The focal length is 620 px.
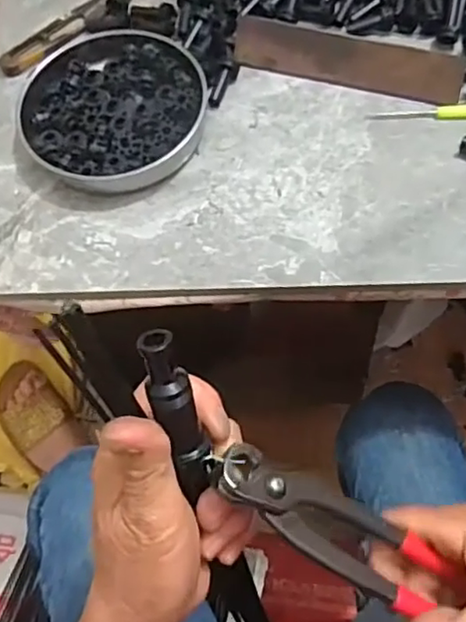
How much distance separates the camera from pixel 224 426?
0.282 m

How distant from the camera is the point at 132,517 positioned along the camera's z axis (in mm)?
258

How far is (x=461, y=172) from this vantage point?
0.450m

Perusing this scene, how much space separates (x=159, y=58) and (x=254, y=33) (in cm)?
7.8

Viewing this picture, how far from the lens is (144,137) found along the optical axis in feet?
1.583

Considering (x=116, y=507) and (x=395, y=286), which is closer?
(x=116, y=507)

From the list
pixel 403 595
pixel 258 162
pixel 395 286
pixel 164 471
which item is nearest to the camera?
pixel 164 471

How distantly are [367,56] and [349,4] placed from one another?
0.067 meters

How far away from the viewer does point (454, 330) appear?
1.238 meters

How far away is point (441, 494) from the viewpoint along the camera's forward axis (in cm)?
55.1

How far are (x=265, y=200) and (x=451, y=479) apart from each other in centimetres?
31.8

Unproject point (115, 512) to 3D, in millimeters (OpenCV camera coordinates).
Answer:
(-49, 85, 265)

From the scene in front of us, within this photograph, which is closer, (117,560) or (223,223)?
(117,560)

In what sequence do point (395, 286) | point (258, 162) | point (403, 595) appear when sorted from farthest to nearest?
point (258, 162) > point (395, 286) > point (403, 595)

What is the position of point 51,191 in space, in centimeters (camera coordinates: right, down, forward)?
(-13.8, -9.1, 49.3)

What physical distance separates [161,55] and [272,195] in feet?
0.495

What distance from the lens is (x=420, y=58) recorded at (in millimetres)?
475

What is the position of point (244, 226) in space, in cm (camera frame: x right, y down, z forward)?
(0.9, -6.1, 45.3)

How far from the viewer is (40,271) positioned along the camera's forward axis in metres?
0.459

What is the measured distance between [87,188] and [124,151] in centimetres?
3.9

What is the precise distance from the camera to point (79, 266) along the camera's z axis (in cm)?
45.7

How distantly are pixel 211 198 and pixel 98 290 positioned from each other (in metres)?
0.107

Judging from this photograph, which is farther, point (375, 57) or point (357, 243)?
point (375, 57)
